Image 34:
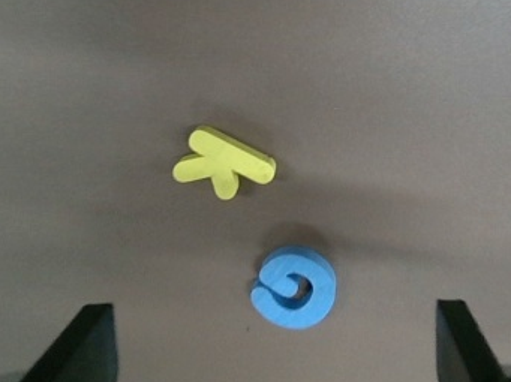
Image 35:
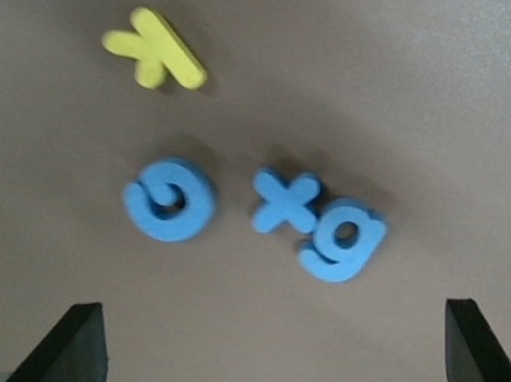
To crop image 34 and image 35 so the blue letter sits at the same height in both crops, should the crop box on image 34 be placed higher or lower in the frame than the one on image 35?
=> lower
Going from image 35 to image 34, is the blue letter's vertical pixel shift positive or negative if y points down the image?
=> positive
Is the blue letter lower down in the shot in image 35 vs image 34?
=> no
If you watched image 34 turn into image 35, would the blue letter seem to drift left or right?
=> left
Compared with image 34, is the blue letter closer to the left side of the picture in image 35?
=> yes
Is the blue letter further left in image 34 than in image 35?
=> no
